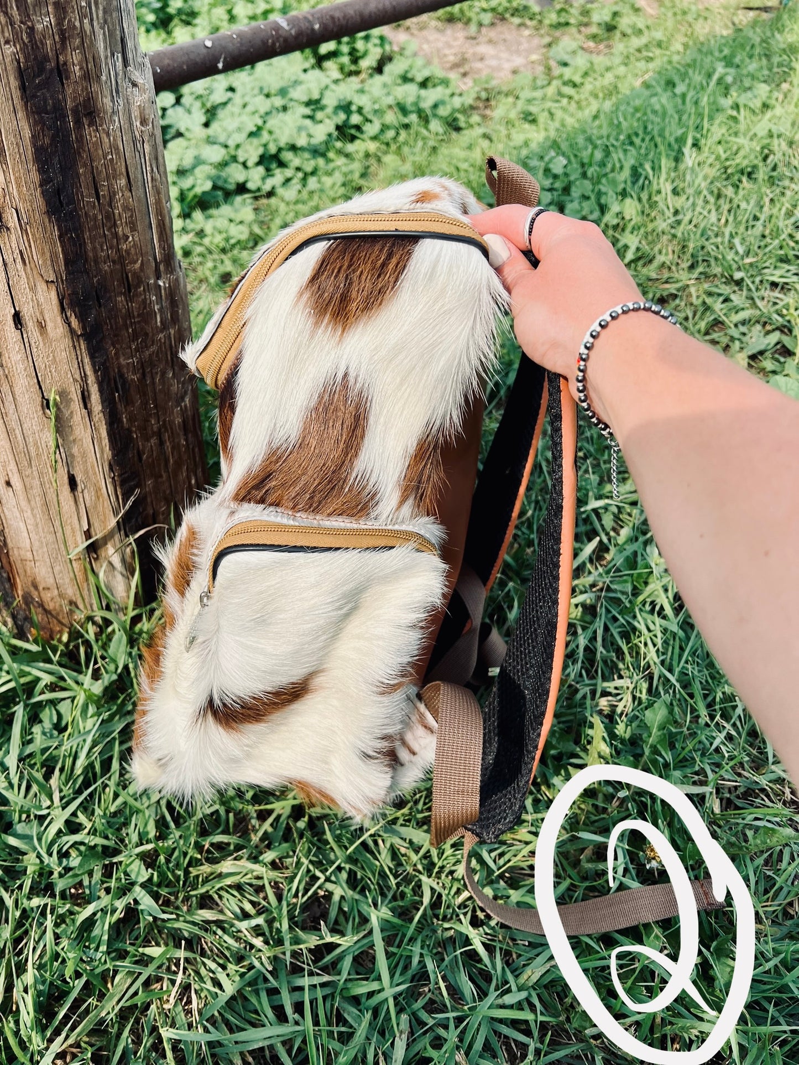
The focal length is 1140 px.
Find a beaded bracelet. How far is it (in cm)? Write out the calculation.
Pixel: (585, 361)
Endpoints: (613, 495), (621, 304)
Size in pixels = sqrt((621 - 613)**2 + (495 - 304)**2) = 191 px
Actual size ~ 9.8 cm
Distance from the camera = focal length * actual size / size in pixels = 1140 * 9.8 / 191 = 58.5 cm
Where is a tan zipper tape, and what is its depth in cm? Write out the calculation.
Pixel: (283, 249)
Endpoints: (198, 356), (432, 211)
Size in pixels = sqrt((432 - 198)**2 + (356 - 211)**2) = 275 px
Actual size ~ 15.3 cm
Distance from the camera = focal length * actual size / size in pixels = 1140 * 15.3 / 275 = 63.4 cm
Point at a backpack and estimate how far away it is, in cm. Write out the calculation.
Pixel: (372, 540)
Endpoints: (362, 199), (490, 913)
Size in pixels = sqrt((490 - 362)**2 + (913 - 199)**2) = 725 px
Actual size ~ 41.9 cm
Distance from the camera = focal length * actual size / size in pixels = 1140 * 41.9 / 725 = 65.9 cm
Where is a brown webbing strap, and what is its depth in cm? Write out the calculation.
Pixel: (466, 808)
Endpoints: (421, 696), (630, 926)
Size in pixels = sqrt((630 - 421)**2 + (926 - 696)**2) = 311 px
Actual size ~ 19.1 cm
Distance from the camera = focal length * actual size / size in pixels = 1140 * 19.1 / 311 = 70.0 cm
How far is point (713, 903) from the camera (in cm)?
71.6
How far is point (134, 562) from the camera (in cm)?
81.6
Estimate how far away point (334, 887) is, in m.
0.745
